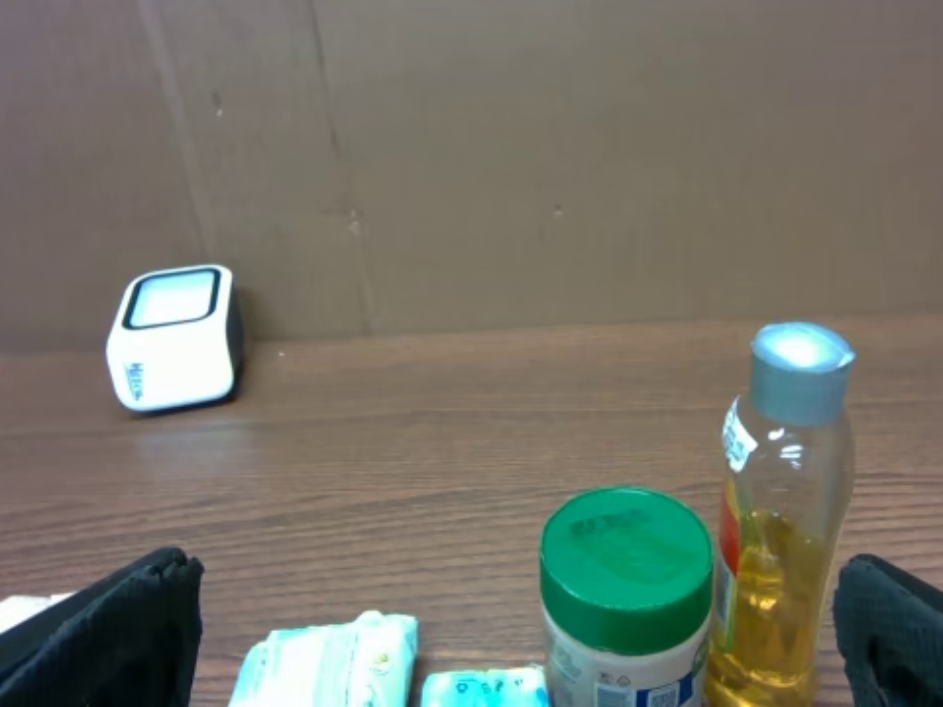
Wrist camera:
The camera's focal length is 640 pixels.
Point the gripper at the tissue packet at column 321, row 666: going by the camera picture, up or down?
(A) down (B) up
A
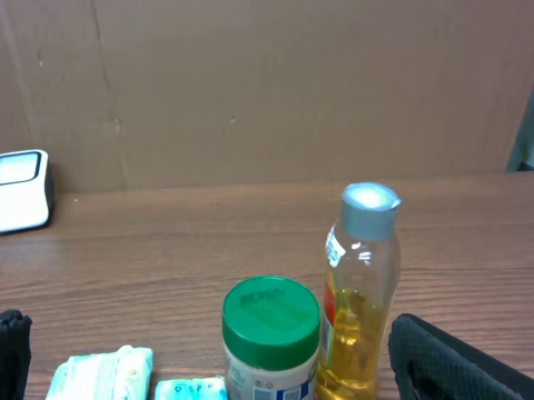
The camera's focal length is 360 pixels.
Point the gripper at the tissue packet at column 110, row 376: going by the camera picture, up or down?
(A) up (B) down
B
